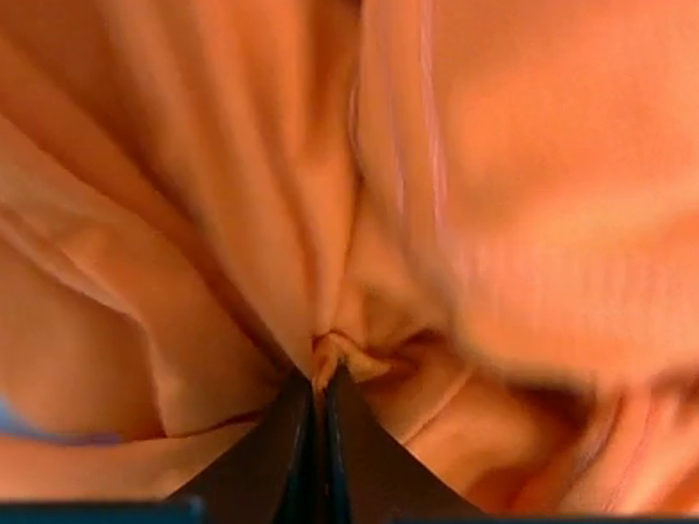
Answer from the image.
Input: From this vantage point, how far off is point (93,227)?
Output: 12.1 centimetres
Input: From this vantage point, how far off is the orange-red shirt seen at (555,131)?
Output: 11.9 centimetres
Input: From this vantage point, how far off is point (494,239)?
Output: 12.0 centimetres
Input: From this vantage point, how far off is point (501,230)?
Output: 12.0 centimetres
